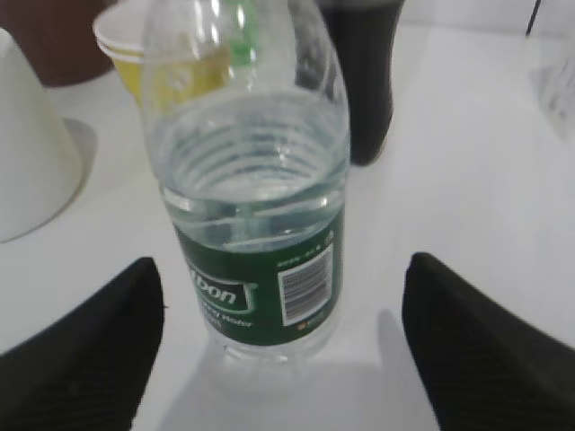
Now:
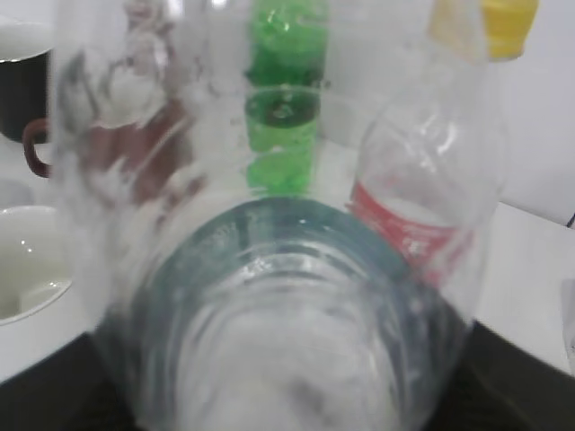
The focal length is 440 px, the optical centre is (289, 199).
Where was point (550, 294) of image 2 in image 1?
[517, 83]
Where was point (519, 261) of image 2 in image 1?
[483, 67]
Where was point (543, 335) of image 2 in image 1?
[516, 111]
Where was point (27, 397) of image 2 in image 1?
on the gripper
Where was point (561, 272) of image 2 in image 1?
[525, 68]
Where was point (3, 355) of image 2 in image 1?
out of view
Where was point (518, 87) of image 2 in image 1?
out of view
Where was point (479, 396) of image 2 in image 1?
on the gripper
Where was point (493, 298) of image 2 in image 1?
[462, 94]
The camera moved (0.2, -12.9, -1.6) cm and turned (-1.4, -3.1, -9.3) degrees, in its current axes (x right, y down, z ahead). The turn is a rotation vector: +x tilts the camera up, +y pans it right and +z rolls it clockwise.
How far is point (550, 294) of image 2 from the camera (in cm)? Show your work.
Match in image 1: (517, 83)
Lens distortion: small
Without the rotation = (517, 83) rotated by (1.4, 3.1, 9.3) degrees = (567, 110)
Disparity in y = 110 - 294 = -184 px
Pixels from centre = 110 - 199 = -89 px
Depth = (focal length * move down - pixels from centre * move ahead) / disparity = (440 * (-12.9) - (-89) * (-1.6)) / (-184) = (-5676 - 142.4) / (-184) = -5818.4 / (-184) = 31.6 cm
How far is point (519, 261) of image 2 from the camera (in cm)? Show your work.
Match in image 1: (483, 67)
Lens distortion: small
Without the rotation = (483, 67) rotated by (1.4, 3.1, 9.3) degrees = (534, 88)
Disparity in y = 88 - 261 = -173 px
Pixels from centre = 88 - 199 = -111 px
Depth = (focal length * move down - pixels from centre * move ahead) / disparity = (440 * (-12.9) - (-111) * (-1.6)) / (-173) = (-5676 - 177.6) / (-173) = -5853.6 / (-173) = 33.8 cm
